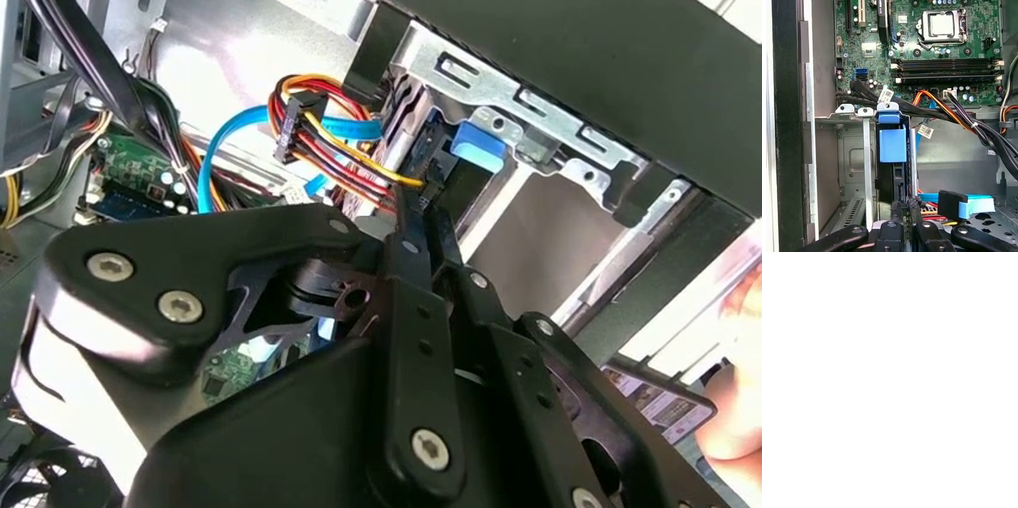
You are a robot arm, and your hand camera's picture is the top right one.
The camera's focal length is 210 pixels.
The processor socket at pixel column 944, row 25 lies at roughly 30.4 cm from the camera.
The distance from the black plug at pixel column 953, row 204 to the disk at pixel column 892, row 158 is 5.7 cm.
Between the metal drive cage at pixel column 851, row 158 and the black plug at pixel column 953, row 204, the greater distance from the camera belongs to the metal drive cage.
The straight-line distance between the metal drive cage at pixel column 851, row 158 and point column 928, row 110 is 14.2 cm.
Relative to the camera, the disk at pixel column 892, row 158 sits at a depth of 15.8 cm.
